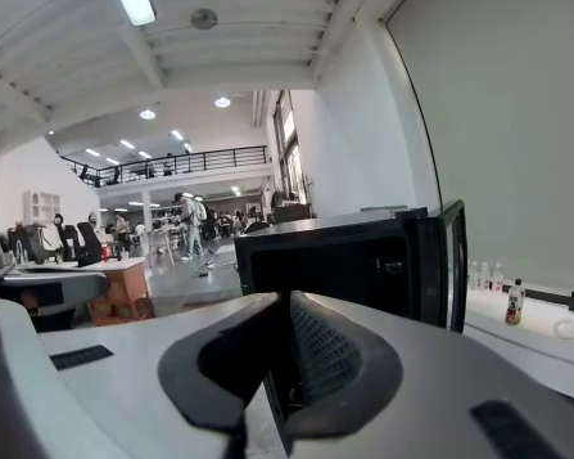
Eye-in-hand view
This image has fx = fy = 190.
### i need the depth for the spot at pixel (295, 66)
It's roughly 82.8 inches from the lens.

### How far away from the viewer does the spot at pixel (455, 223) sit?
Approximately 19.3 inches.

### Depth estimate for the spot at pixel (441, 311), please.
11.4 inches.

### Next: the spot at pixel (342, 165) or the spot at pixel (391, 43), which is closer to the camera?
That would be the spot at pixel (391, 43).

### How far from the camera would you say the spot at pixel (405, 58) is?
Estimated at 43.0 inches.

